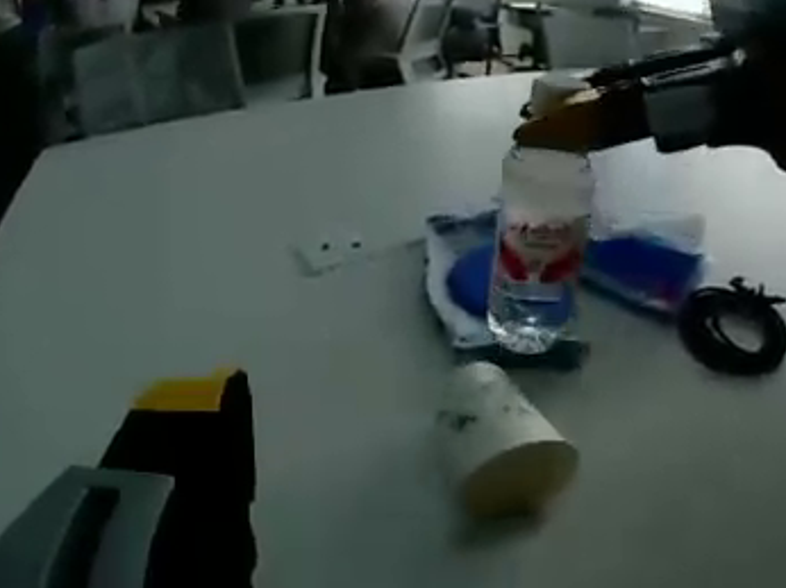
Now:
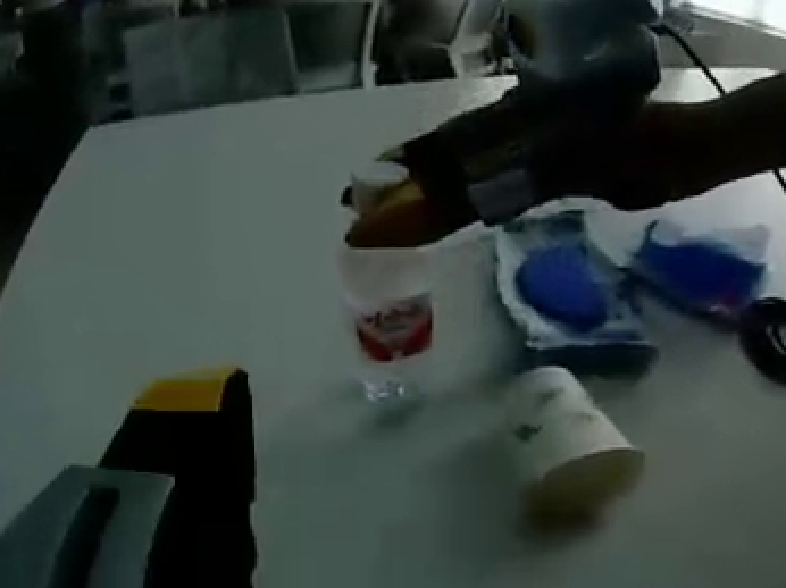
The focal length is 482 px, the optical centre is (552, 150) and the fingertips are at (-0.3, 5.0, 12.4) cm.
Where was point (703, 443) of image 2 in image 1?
[640, 436]
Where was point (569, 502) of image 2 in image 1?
[508, 494]
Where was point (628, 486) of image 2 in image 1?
[563, 480]
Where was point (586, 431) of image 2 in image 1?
[519, 423]
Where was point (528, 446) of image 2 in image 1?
[462, 436]
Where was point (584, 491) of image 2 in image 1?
[522, 483]
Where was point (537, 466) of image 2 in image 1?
[472, 456]
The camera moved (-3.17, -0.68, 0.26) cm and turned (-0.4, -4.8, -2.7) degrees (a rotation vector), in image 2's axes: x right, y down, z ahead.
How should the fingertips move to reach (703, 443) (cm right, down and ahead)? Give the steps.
Same point in image 1: (640, 436)
Lens distortion: too large to triangulate
Estimated depth: about 28.1 cm
Right of the camera: about 10.6 cm
Down from the camera: about 20.6 cm
From the fingertips = (right, down, depth) - fingertips = (10.6, 20.6, 28.1) - (-0.3, 5.0, 12.4) = (10.9, 15.6, 15.7) cm
Would the fingertips close on that exact spot? no
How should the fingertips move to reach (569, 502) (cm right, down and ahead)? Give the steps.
Same point in image 1: (508, 494)
Lens distortion: too large to triangulate
Estimated depth: about 23.0 cm
Right of the camera: about 1.0 cm
Down from the camera: about 20.9 cm
From the fingertips = (right, down, depth) - fingertips = (1.0, 20.9, 23.0) - (-0.3, 5.0, 12.4) = (1.3, 15.9, 10.6) cm
Would the fingertips close on that exact spot? no
